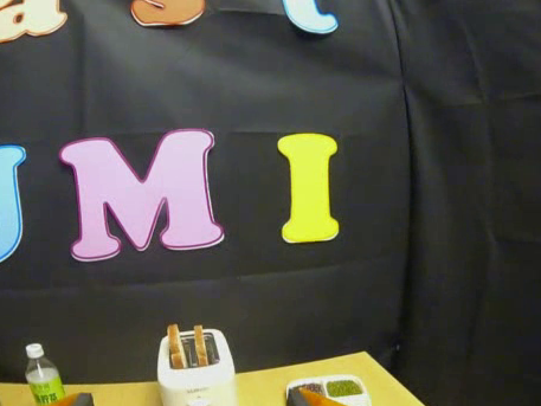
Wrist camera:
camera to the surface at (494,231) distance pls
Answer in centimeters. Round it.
91
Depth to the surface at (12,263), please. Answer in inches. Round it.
28
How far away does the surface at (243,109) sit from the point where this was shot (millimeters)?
922
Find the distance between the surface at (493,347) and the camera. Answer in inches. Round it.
34
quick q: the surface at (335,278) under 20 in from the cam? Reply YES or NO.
NO
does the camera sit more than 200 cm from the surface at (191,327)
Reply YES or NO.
NO
